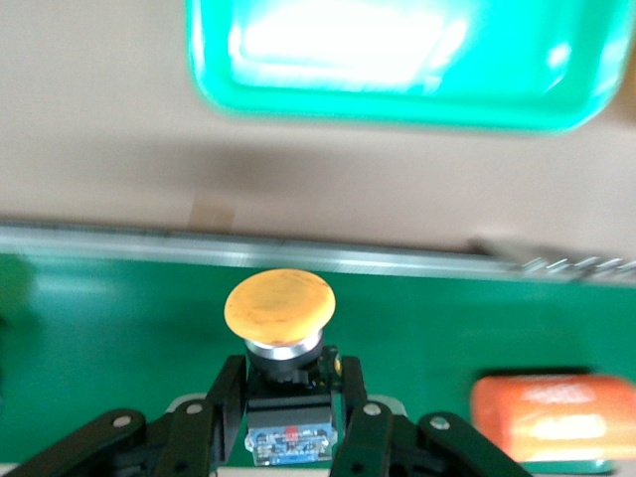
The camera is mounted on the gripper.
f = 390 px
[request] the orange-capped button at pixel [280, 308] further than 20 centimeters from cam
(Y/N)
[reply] N
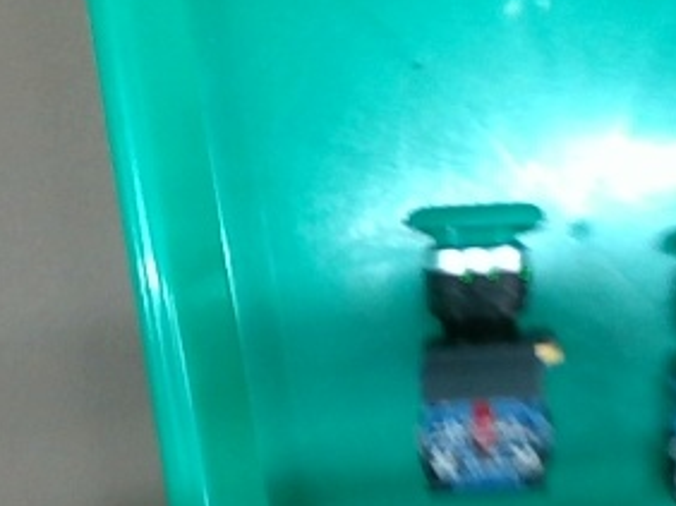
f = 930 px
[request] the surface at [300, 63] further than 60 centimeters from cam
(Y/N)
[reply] N
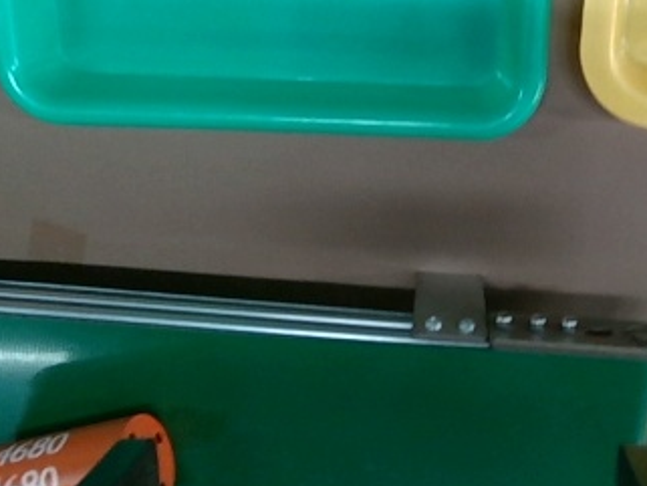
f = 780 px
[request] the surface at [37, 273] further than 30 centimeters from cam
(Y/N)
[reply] Y
